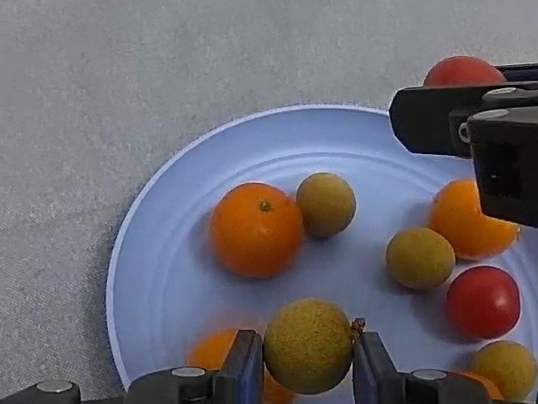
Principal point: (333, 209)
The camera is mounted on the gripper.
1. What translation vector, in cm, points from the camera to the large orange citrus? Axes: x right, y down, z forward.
(-2.2, 1.3, 24.1)
